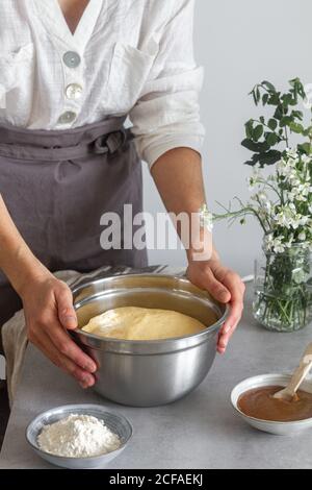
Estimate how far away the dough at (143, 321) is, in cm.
160.5
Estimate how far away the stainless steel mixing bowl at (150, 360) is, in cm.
151.0
